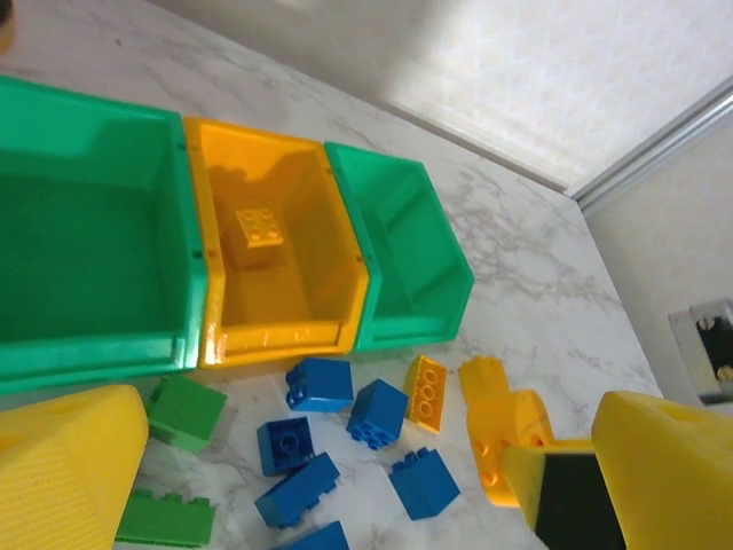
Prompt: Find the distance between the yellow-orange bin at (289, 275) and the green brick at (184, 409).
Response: 15.8 cm.

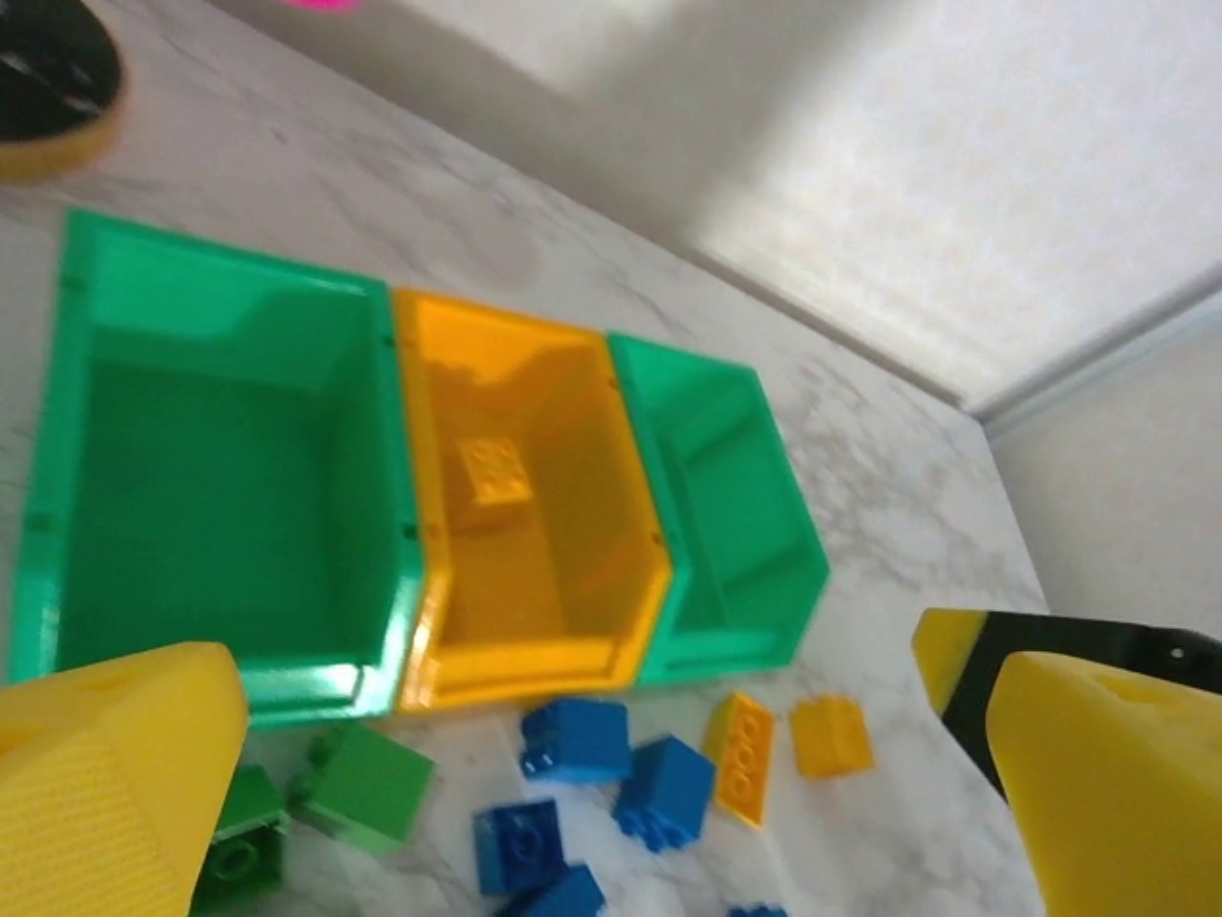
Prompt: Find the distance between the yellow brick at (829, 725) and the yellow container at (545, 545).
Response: 19.7 cm.

